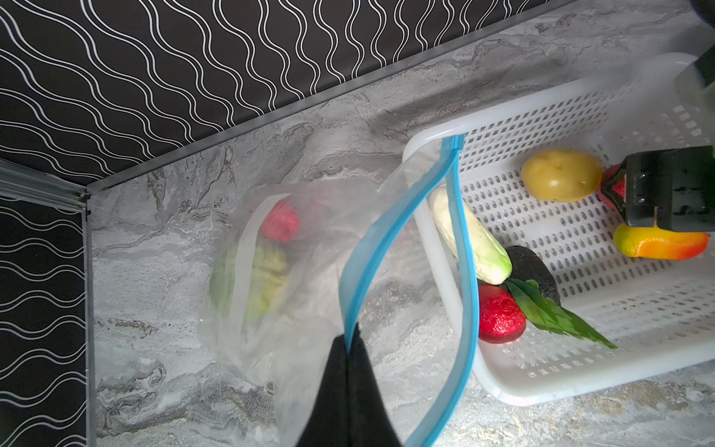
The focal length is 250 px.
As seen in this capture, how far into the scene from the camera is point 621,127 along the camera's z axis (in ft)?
1.129

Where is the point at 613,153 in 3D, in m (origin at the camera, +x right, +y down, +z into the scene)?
(0.374, -0.074, 0.357)

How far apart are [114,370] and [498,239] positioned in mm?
576

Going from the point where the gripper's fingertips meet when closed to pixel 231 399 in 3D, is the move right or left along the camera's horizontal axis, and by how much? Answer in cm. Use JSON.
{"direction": "left", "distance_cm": 16.1}

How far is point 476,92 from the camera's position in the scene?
16.26 inches

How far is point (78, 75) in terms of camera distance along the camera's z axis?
0.324 m

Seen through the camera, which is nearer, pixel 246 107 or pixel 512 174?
pixel 512 174

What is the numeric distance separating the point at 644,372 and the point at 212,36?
568 millimetres

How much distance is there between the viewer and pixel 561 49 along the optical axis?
1.364 ft

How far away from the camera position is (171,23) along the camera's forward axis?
311mm

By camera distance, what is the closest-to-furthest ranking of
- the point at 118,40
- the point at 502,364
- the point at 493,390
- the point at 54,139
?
the point at 493,390 → the point at 502,364 → the point at 118,40 → the point at 54,139

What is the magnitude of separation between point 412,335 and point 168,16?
0.484m

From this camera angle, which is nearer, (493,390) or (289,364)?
(493,390)

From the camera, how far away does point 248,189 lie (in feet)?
1.357

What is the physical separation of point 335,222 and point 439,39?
1.232 ft

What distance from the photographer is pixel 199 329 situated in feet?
1.195

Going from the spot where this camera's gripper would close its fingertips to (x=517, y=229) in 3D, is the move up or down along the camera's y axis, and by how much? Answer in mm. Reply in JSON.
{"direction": "up", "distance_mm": 24}

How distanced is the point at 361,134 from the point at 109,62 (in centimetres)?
34.8

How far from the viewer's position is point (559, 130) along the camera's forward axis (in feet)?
1.099

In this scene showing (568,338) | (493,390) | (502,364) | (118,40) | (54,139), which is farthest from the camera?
(54,139)

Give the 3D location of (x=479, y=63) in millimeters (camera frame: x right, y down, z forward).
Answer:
(219, -232, 426)

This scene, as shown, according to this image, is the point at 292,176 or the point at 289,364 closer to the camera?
the point at 289,364

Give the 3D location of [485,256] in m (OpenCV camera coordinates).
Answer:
(0.156, 0.051, 0.291)

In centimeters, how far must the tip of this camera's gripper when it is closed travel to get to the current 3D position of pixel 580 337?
27.8

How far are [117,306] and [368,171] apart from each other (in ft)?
1.432

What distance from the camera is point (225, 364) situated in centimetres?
34.8

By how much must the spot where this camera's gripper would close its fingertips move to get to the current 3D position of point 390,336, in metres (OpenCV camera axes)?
(0.053, 0.108, 0.240)
